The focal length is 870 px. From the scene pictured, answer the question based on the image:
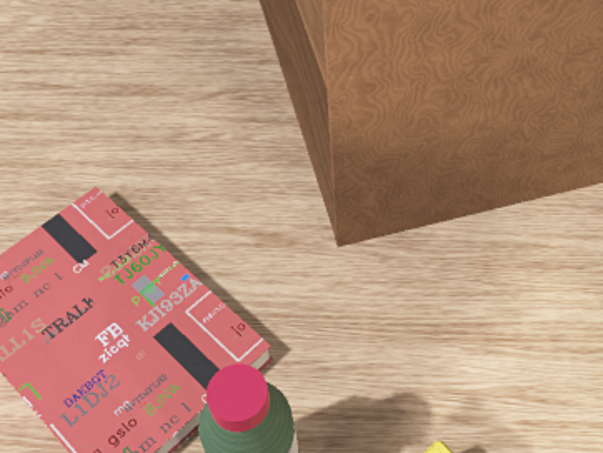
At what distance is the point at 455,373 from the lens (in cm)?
56.8

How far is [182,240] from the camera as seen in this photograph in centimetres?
64.1

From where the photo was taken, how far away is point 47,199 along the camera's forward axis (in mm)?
670

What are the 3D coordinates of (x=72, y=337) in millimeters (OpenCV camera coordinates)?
(-148, 71, 580)

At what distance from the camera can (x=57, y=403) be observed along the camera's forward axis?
1.818ft

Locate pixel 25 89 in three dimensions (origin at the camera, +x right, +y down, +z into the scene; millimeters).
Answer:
(-232, -116, 738)

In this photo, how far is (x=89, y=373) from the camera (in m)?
0.56

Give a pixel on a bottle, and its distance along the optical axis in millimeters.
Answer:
[250, 443], 445 millimeters

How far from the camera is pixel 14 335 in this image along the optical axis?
58.3 centimetres

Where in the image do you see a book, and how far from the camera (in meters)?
(104, 337), 0.578 meters

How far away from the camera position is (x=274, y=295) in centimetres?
61.0

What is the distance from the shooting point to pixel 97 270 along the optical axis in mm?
608
